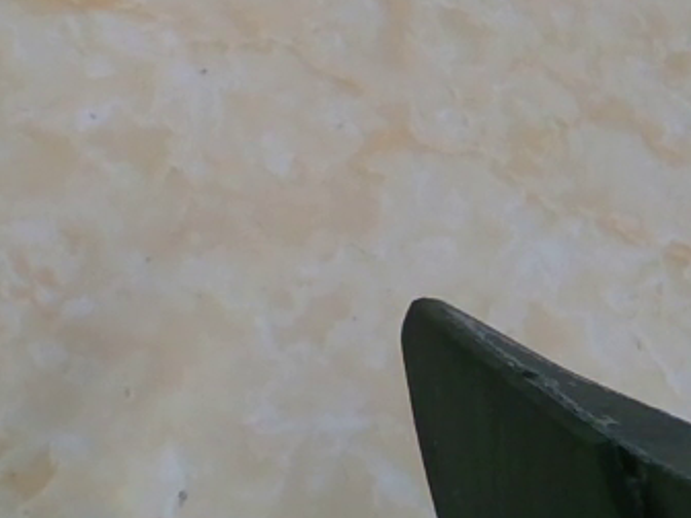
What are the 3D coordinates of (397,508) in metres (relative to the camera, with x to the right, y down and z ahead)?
(0.018, 0.098, 0.370)

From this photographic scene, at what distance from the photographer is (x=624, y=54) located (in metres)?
0.477

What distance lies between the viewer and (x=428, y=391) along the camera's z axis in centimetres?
14.2

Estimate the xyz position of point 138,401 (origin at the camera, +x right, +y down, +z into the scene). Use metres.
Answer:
(-0.080, 0.056, 0.341)

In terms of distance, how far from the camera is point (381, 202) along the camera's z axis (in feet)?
1.325

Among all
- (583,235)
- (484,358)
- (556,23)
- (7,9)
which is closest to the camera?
(484,358)

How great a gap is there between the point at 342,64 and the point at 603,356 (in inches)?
6.82

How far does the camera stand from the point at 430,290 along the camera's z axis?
1.317 ft

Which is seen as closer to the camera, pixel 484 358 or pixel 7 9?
pixel 484 358

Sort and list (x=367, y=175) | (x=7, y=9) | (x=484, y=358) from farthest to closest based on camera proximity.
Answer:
(x=367, y=175)
(x=7, y=9)
(x=484, y=358)

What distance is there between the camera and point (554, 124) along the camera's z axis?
450 mm

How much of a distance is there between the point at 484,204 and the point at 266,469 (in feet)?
0.516

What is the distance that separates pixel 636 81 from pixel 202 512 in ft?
0.990

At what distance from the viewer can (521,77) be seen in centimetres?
45.0

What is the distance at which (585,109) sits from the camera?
1.503 ft

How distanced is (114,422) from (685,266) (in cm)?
27.7

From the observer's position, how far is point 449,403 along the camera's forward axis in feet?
0.442

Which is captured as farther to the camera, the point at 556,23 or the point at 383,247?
the point at 556,23

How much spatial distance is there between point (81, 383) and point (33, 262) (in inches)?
2.03

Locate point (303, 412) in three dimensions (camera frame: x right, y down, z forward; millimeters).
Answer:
(-18, 61, 365)

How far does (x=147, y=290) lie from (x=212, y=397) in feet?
0.163

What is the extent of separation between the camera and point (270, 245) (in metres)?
0.379
